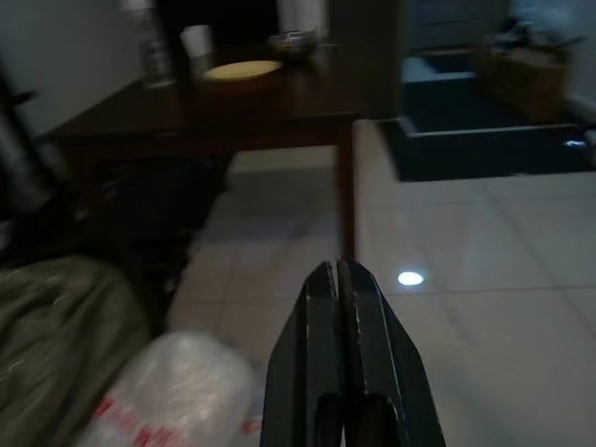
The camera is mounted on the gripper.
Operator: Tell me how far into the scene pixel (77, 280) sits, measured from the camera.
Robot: 84.2 centimetres.
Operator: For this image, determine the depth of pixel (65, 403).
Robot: 68.5 centimetres.
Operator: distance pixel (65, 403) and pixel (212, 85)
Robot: 77.1 centimetres.
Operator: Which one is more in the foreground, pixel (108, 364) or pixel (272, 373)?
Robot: Pixel (272, 373).
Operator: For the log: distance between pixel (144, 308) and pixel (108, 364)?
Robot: 18.8 centimetres.
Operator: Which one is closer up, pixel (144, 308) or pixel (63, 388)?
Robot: Pixel (63, 388).
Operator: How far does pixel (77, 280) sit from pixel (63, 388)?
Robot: 24.5 centimetres.
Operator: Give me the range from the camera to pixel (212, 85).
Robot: 100.7 centimetres.
